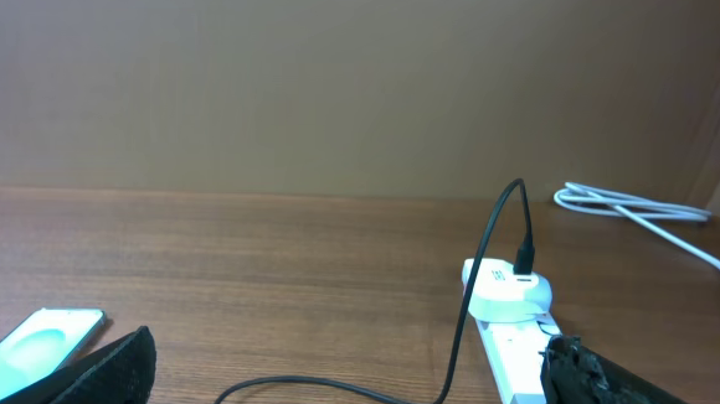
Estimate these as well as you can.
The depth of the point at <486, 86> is 574 mm.
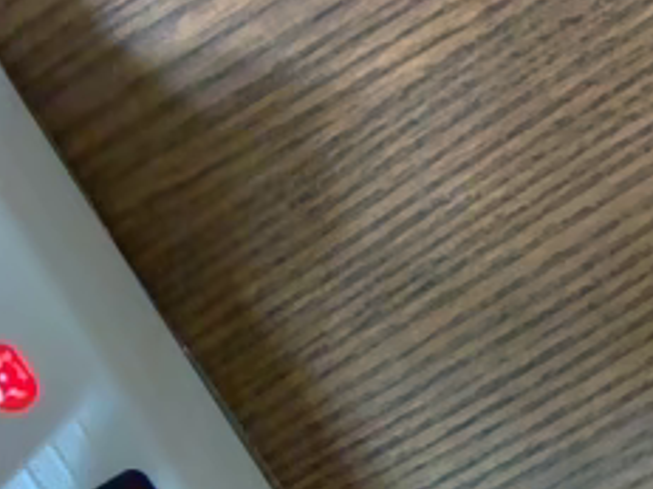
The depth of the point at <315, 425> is 119 mm.
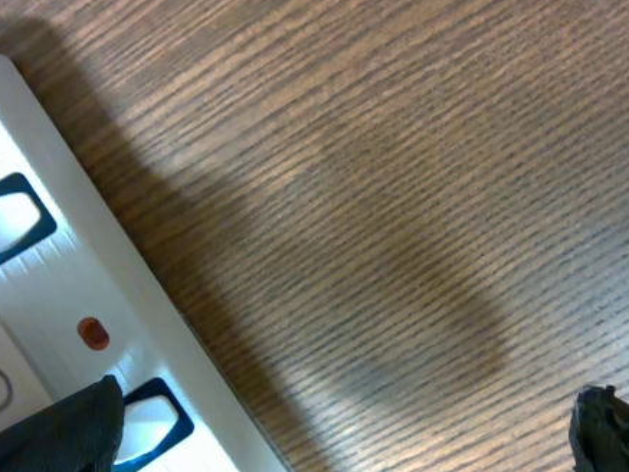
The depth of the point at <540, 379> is 111 mm.
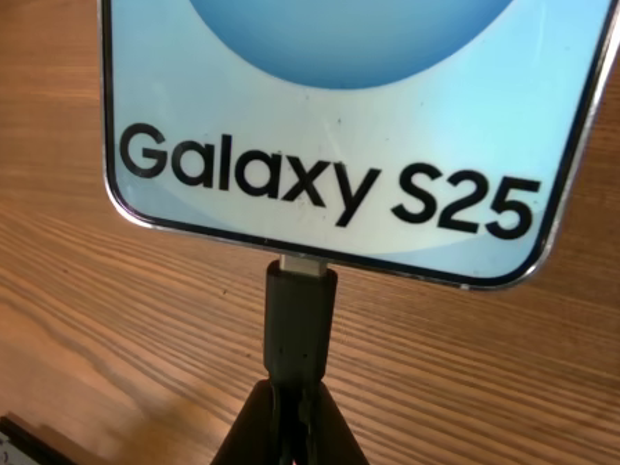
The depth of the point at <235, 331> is 352 mm.
